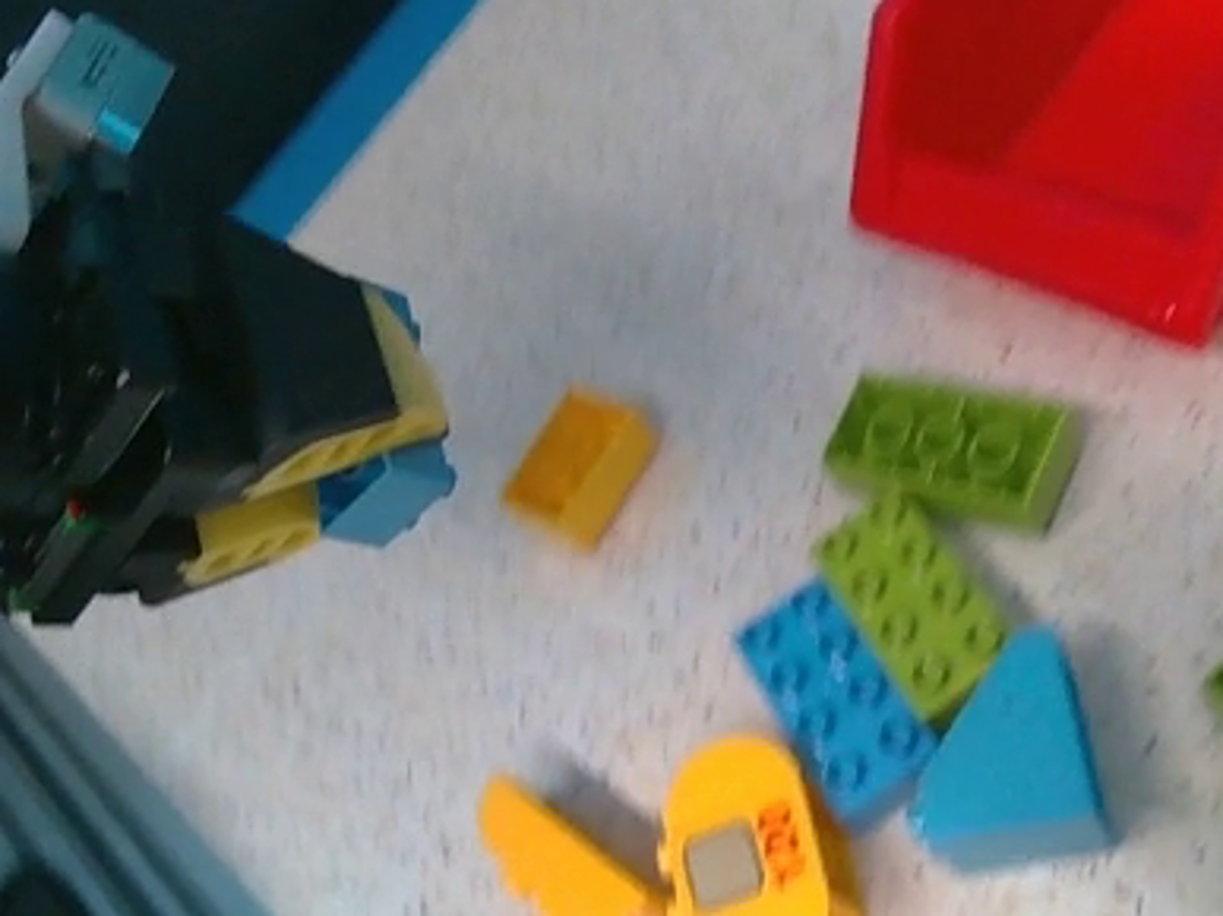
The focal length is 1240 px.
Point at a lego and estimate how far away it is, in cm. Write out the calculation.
Position in the image: (924, 611)
Opposite edges: (867, 640), (968, 570)
Size in the image = √((968 - 867)² + (640 - 570)²) = 123 px
Physical size ≈ 3.2 cm
Distance from the camera = focal length × physical size / size in the image = 1240 × 3.2 / 123 = 32.3 cm
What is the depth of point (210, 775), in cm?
44.8
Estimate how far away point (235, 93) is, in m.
0.631
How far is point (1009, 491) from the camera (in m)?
0.339
